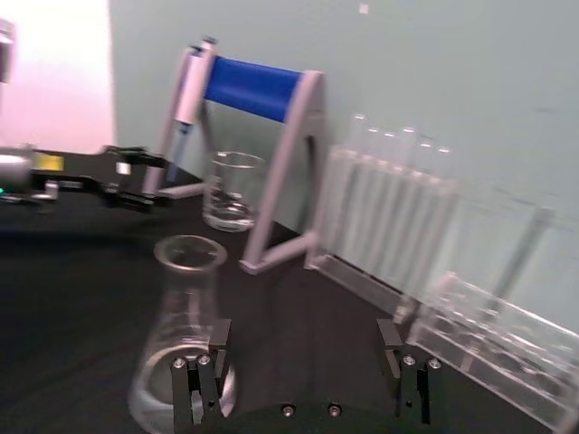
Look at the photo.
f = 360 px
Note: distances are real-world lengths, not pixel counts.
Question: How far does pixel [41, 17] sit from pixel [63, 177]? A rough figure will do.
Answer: 69 cm or so.

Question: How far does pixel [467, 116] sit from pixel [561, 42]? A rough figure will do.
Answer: 10 cm or so.

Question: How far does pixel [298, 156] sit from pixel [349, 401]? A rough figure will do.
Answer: 36 cm or so.

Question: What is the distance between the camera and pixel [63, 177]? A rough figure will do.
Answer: Its depth is about 39 cm.

